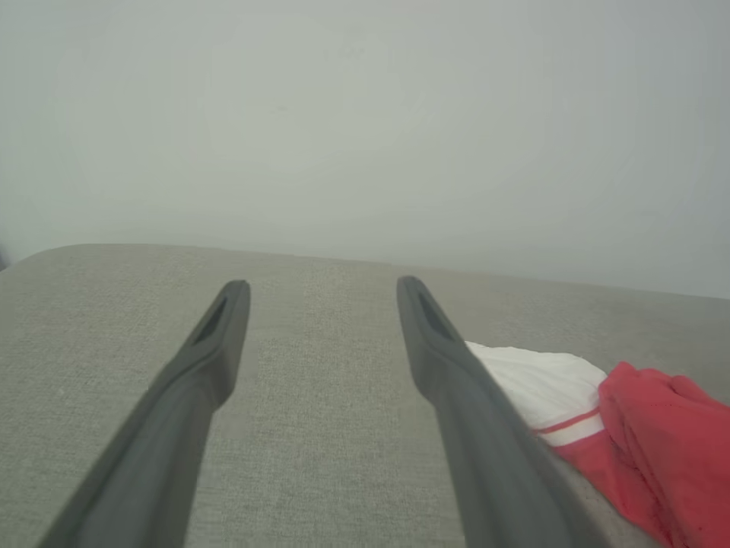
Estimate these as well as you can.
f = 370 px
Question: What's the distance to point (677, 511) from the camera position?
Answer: ~19.3 cm

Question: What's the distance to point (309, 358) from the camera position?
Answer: ~30.8 cm

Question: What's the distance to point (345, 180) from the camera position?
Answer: ~61.8 cm

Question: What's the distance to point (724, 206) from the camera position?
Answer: ~66.8 cm

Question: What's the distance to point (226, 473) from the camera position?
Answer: ~21.9 cm

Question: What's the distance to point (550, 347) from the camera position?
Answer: ~36.4 cm

